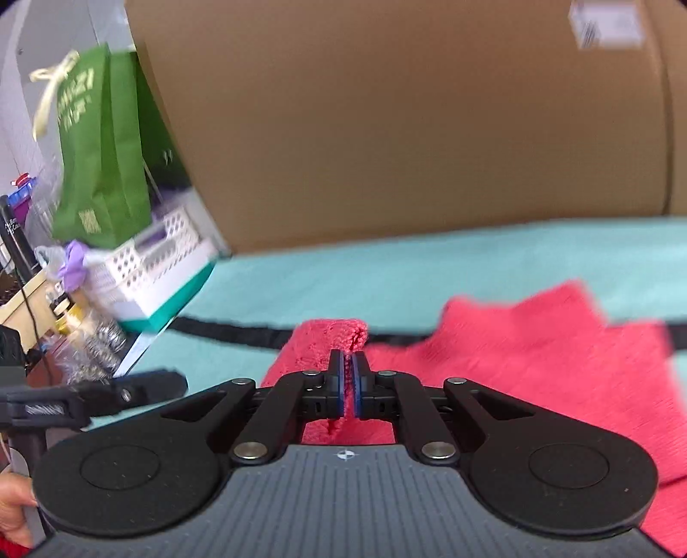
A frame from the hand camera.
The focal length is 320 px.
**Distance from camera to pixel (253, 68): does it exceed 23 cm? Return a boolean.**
True

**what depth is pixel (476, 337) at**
About 20.9 cm.

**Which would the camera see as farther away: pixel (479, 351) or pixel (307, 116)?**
Pixel (307, 116).

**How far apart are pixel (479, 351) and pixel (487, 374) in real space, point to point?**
About 2.1 cm.

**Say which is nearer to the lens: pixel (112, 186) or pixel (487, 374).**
Pixel (487, 374).

